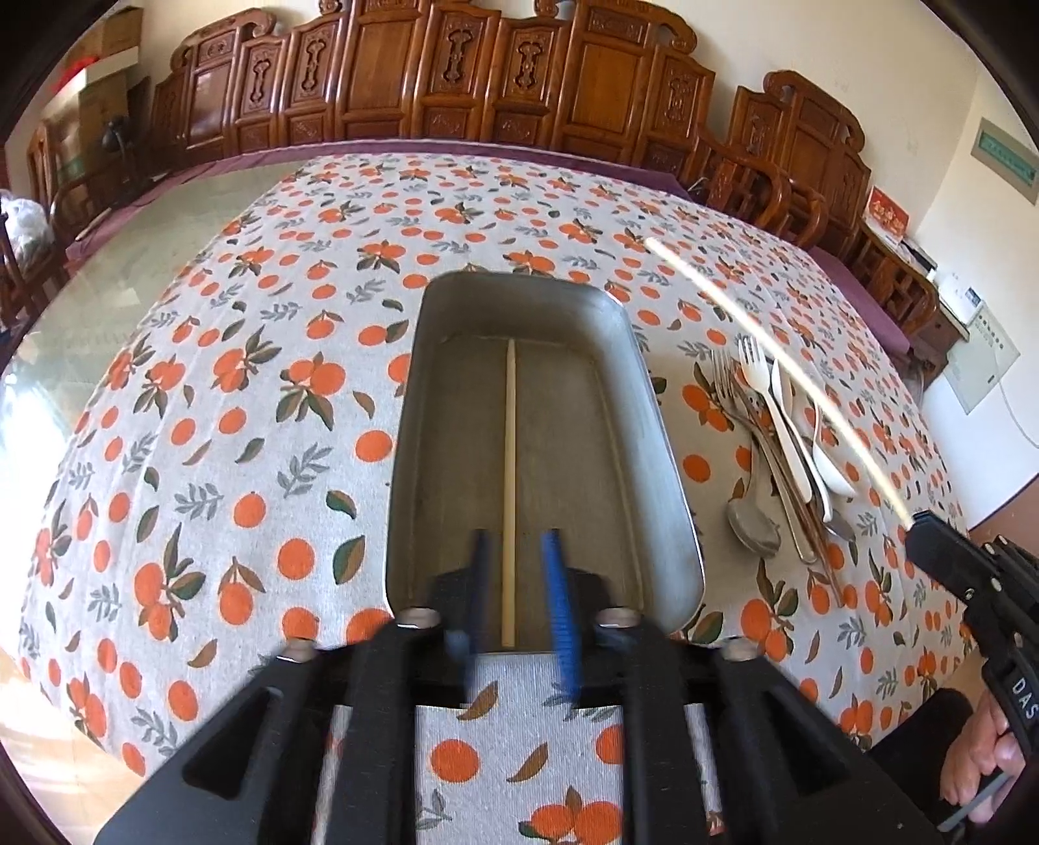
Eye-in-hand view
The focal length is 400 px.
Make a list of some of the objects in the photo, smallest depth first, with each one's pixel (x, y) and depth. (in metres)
1. metal spoon: [750, 524]; 0.218 m
2. metal tray: [595, 463]; 0.226 m
3. metal fork: [725, 391]; 0.285 m
4. white plastic fork: [754, 367]; 0.298 m
5. carved wooden chair: [752, 190]; 0.701 m

